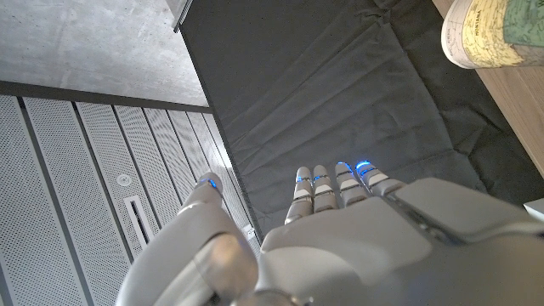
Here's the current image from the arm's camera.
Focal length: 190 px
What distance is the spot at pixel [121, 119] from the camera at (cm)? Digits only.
133.2

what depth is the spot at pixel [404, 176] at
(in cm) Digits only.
57.1

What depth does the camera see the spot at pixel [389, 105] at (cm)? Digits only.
57.2

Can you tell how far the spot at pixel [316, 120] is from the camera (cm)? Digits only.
70.7

